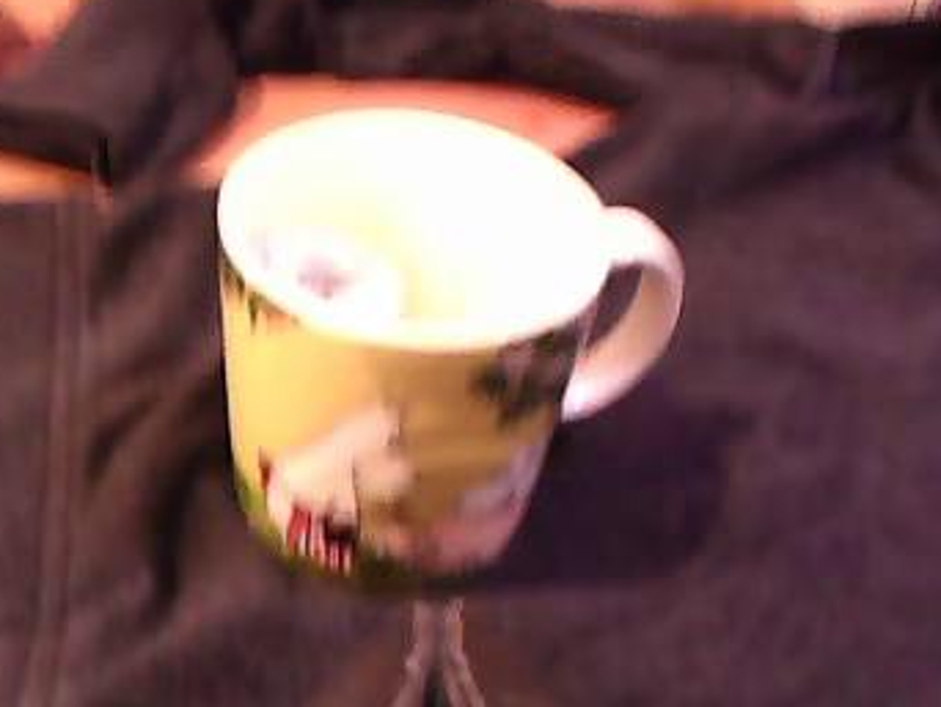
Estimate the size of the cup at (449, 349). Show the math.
Real size ≈ 10.8 cm
Edges: (449, 116), (449, 587)
Size in pixels = 587 - 116 = 471 px
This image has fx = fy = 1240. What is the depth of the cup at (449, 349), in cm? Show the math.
Depth = focal length × real size / size in pixels = 1240 × 10.8 / 471 = 28.4 cm
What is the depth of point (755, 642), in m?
0.277
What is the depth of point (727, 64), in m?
0.507
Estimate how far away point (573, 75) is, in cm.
48.9
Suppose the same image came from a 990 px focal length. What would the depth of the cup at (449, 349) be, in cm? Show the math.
Depth = focal length × real size / size in pixels = 990 × 10.8 / 471 = 22.7 cm
